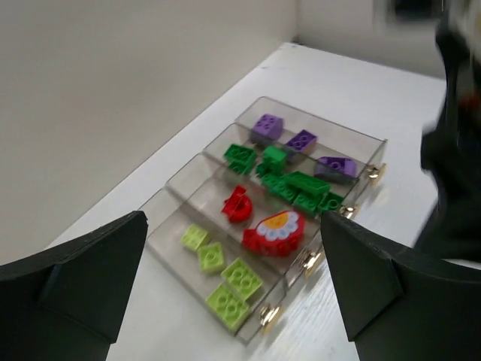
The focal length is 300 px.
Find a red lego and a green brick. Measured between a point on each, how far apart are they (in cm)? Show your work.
Red lego: at (278, 235), depth ~ 36.0 cm
Green brick: at (231, 310), depth ~ 35.5 cm
Gap across the image ~ 10.7 cm
Depth gap = 36.0 - 35.5 = 0.5 cm
Straight-line distance = sqrt(gap across the image**2 + depth gap**2) = sqrt(10.7**2 + 0.5**2) = 10.7 cm
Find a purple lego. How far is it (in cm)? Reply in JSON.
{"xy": [267, 129], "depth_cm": 49.7}
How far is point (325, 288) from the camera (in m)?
0.37
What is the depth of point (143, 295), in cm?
40.7
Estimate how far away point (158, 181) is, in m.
0.53
